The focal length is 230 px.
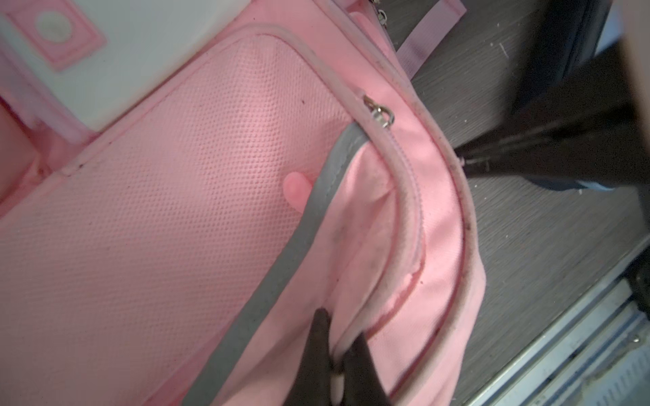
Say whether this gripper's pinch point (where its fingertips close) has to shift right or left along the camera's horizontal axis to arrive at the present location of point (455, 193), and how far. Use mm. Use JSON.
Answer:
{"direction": "right", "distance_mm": 57}

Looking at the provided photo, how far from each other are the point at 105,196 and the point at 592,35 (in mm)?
379

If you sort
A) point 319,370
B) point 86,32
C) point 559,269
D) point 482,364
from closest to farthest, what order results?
point 319,370
point 86,32
point 482,364
point 559,269

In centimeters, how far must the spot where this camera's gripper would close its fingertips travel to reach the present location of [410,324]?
3.2

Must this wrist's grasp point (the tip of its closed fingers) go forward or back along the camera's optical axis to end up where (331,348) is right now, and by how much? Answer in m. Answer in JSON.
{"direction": "back", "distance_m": 0.019}

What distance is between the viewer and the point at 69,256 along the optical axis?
11.5 cm

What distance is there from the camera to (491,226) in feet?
0.758

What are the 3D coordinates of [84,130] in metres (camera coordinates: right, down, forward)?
(-0.134, -0.032, 0.122)

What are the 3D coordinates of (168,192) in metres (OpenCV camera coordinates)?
(-0.085, -0.001, 0.117)

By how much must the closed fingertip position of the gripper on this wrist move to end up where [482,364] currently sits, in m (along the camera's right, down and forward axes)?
(0.151, 0.109, 0.134)

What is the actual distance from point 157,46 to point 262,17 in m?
0.058

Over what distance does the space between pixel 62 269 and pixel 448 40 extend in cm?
32.3

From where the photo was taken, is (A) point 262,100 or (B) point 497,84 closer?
(A) point 262,100

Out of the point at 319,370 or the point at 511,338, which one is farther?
the point at 511,338

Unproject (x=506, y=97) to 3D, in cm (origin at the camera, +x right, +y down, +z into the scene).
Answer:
(18.0, -9.3, 23.5)

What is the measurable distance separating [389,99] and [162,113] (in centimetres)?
12.1

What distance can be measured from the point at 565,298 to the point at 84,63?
0.442 m

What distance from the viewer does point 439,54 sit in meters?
0.219

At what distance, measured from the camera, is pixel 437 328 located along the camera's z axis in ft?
0.311

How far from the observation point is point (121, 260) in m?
0.115

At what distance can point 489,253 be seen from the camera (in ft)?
0.757

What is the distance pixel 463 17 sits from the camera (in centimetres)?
22.5

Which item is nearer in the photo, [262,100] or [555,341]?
[262,100]

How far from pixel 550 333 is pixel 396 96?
310mm

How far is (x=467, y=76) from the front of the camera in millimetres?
226

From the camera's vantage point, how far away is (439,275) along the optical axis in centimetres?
9.8

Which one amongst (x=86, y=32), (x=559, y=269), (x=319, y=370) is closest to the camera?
(x=319, y=370)
